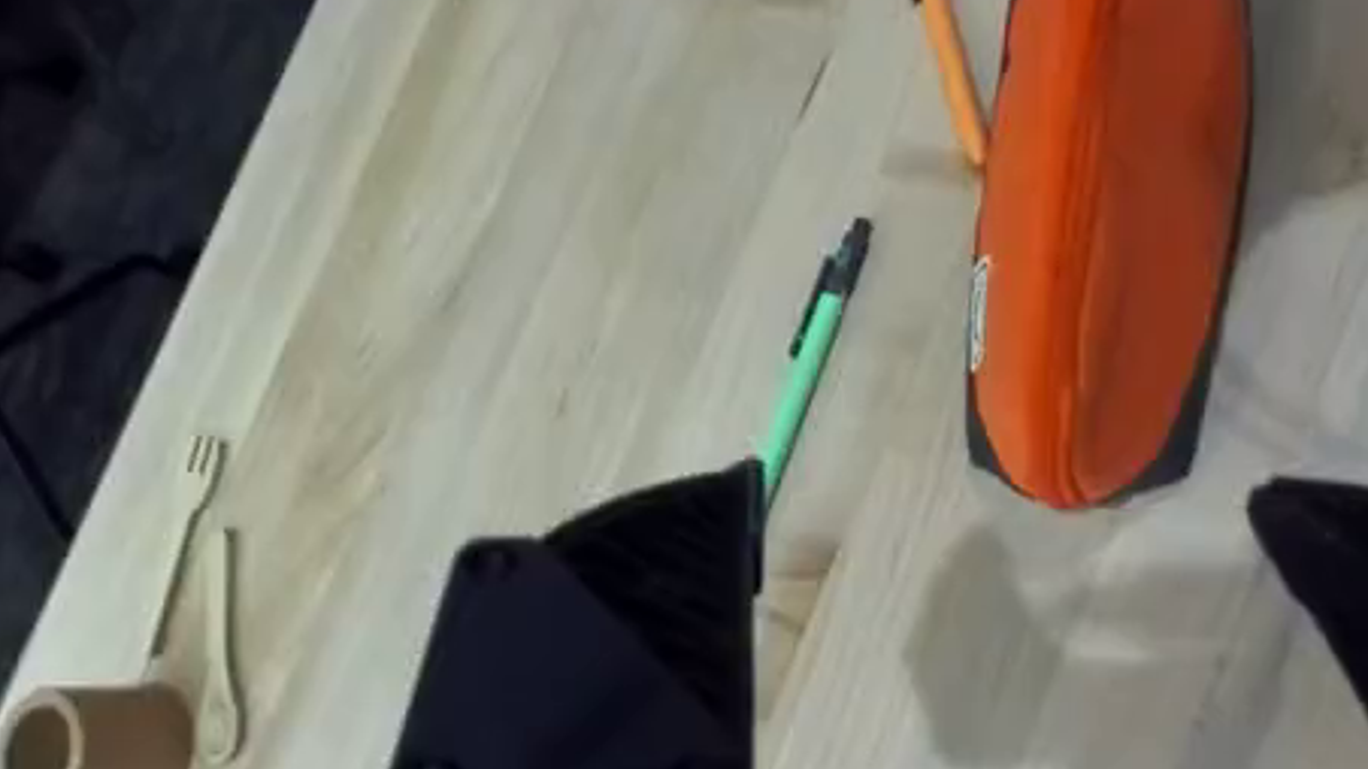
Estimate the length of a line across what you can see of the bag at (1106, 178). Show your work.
Physical span ~ 8.7 cm
Opposite edges: (986, 161), (1238, 197)
Span in pixels = sqrt((1238 - 986)**2 + (197 - 161)**2) = 255 px
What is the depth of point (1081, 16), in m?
0.33
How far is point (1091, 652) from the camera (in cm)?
38.4
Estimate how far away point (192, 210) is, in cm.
189.4
